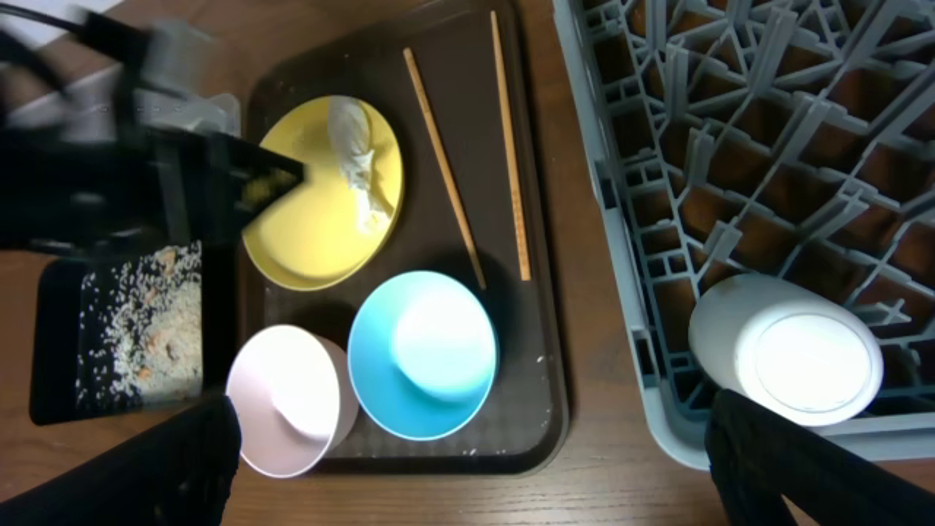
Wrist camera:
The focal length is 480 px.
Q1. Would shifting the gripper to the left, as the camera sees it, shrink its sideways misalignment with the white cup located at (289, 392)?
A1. yes

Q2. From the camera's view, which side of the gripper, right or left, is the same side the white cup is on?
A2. left

